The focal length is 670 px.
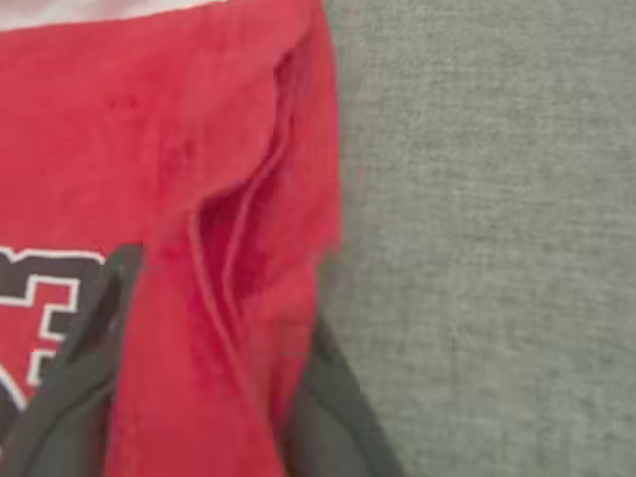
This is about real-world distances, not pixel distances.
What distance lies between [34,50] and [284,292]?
2.98 inches

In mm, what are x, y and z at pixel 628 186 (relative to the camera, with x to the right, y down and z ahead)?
(44, -8, 107)

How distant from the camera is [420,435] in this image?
86 millimetres

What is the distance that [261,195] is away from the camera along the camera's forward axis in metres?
0.096

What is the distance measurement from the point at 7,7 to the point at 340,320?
0.091 m

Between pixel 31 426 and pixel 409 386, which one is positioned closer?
pixel 31 426

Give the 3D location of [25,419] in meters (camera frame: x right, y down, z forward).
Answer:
(-0.031, 0.019, 0.068)

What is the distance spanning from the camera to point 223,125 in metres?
0.103

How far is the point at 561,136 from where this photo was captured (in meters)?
0.115

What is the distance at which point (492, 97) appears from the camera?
12.1 cm

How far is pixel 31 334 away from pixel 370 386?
0.045 metres

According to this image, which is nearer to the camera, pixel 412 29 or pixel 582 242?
pixel 582 242

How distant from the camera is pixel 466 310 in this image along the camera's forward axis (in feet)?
0.315

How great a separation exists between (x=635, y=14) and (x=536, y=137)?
0.128 feet

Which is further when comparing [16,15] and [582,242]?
[16,15]

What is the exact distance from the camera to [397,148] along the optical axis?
0.377 feet

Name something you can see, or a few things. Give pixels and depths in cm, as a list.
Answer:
- hem (268,199): 9.6 cm

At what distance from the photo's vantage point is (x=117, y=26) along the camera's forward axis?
12.5 cm
